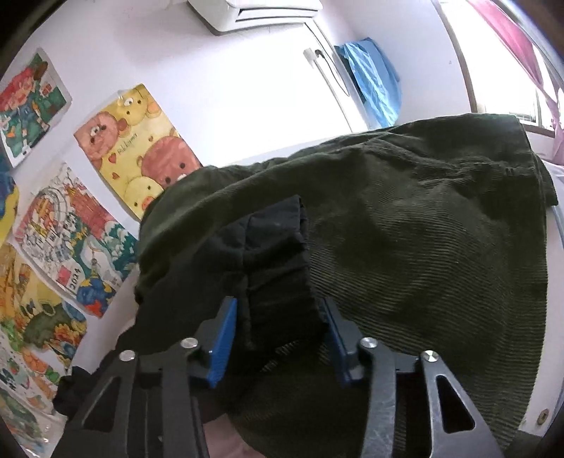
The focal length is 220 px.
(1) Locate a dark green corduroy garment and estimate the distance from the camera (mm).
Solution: (423, 254), 98 millimeters
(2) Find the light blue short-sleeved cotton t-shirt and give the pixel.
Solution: can't see any light blue short-sleeved cotton t-shirt
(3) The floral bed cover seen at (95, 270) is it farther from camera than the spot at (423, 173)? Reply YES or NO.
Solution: not found
